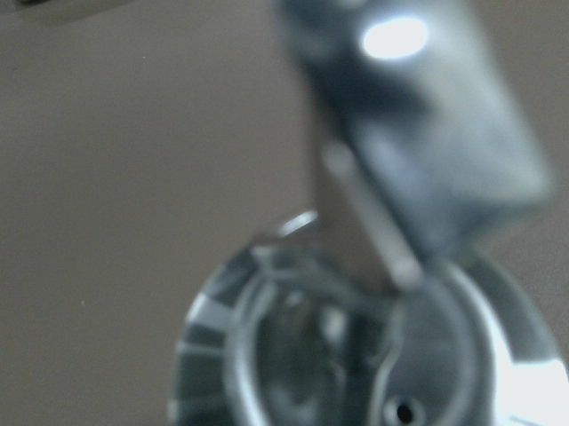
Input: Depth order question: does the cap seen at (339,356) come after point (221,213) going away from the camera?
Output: No
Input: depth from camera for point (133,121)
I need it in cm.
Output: 30.3 cm, roughly.
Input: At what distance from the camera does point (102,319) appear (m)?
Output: It's about 0.229 m away.
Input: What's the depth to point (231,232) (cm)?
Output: I'd estimate 25.1 cm.
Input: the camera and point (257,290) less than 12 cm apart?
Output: No
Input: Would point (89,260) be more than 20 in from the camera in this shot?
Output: No
